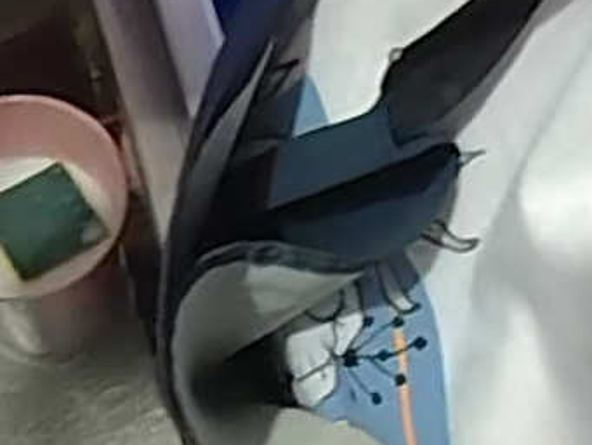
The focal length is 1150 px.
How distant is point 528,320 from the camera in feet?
0.815

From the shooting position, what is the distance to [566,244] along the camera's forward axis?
0.724 ft

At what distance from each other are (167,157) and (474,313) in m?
0.306

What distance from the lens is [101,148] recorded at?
2.719 ft

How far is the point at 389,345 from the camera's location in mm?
296

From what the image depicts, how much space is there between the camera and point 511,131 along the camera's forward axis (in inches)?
10.11

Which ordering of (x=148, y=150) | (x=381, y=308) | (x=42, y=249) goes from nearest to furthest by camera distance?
(x=381, y=308)
(x=148, y=150)
(x=42, y=249)

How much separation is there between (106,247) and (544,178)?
1.979 feet

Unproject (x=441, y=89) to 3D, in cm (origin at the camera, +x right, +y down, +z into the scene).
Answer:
(3.1, -2.8, 25.4)

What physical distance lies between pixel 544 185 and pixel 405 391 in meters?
0.080

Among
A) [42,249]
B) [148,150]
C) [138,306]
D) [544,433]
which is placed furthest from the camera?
[138,306]

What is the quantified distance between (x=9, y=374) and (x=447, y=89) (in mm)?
722

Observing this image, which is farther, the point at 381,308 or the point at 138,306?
the point at 138,306

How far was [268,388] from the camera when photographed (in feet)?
1.140

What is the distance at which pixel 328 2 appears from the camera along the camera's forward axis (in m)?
0.293

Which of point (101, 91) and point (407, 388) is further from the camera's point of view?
point (101, 91)

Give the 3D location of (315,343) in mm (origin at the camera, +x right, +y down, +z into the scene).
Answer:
(5, 34, 321)

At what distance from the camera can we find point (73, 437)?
0.892 meters

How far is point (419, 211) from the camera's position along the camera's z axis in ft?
0.897

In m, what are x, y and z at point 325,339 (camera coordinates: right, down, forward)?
(0.008, 0.032, 0.318)

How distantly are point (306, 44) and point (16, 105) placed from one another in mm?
537

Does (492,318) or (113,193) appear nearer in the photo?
(492,318)

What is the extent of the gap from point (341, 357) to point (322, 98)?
2.73 inches
